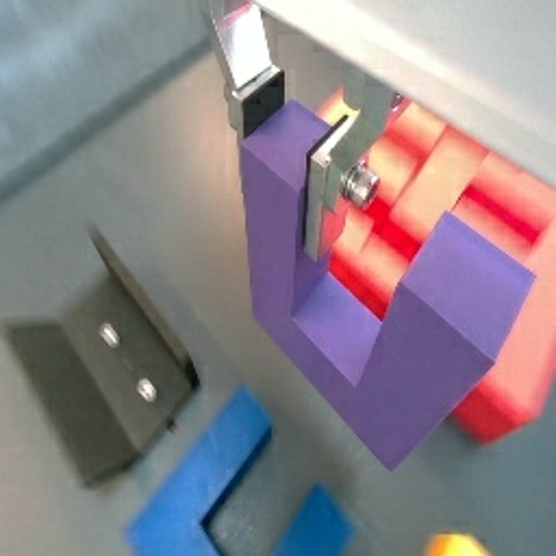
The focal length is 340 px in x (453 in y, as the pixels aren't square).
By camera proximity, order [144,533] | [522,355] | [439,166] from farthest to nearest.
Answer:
[439,166] > [522,355] > [144,533]

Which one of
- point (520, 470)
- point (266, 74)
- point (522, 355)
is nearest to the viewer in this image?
point (266, 74)

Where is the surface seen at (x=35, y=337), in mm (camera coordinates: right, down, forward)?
(-181, 35, 257)

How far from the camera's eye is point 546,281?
25.0 cm

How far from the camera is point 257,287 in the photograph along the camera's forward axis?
0.186 metres

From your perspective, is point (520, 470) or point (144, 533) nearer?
point (144, 533)

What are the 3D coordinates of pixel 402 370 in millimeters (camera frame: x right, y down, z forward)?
(48, 26, 125)

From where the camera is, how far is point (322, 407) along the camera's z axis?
265 mm

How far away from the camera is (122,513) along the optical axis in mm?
232

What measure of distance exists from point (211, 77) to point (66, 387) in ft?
1.067

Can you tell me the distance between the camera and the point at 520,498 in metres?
0.240

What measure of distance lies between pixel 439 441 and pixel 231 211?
238mm

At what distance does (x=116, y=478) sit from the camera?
24.1 cm

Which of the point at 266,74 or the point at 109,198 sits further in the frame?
the point at 109,198

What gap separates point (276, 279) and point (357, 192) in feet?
0.210

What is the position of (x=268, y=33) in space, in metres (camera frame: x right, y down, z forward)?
(-0.005, -0.259, 0.476)

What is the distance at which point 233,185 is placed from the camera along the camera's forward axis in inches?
14.08

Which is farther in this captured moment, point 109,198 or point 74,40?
point 74,40

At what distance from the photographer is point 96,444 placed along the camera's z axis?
226mm

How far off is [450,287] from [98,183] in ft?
1.168

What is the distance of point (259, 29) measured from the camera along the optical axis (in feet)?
0.406

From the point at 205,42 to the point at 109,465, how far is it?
0.407 m

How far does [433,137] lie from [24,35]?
42.0 cm
